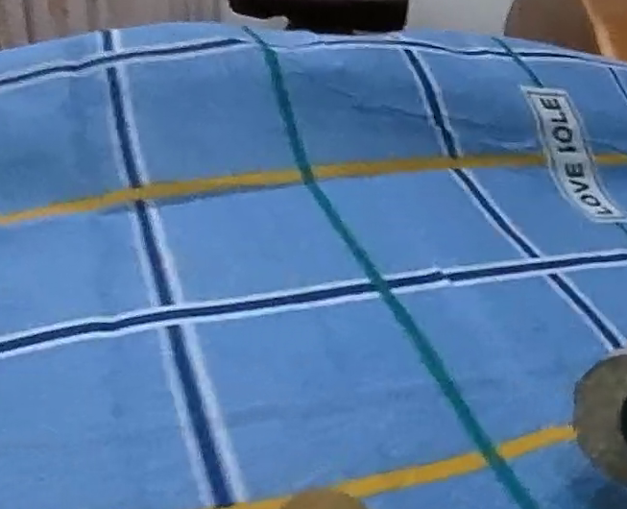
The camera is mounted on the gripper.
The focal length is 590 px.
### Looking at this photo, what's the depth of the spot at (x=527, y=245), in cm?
24.9 cm

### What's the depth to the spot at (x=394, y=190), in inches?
10.7 in

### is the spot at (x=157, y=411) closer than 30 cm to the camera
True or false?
true

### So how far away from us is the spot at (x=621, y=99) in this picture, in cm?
33.6 cm

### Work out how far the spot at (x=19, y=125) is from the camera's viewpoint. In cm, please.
24.9 cm

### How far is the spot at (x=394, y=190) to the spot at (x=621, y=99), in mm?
191 mm

